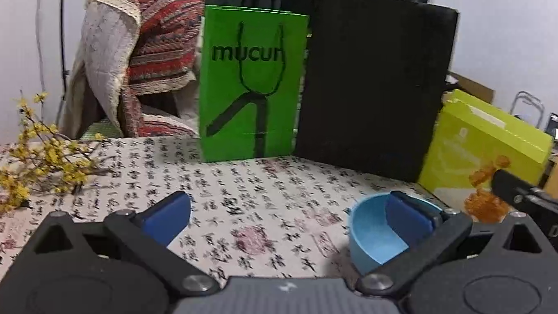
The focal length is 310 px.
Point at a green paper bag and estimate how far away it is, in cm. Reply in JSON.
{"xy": [253, 51], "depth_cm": 51.6}
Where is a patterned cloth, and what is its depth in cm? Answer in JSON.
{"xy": [274, 216], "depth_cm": 44.9}
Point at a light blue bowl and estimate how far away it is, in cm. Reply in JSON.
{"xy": [376, 243], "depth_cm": 39.5}
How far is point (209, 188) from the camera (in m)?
0.491
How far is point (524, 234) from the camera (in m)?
0.074
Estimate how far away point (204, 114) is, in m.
0.539
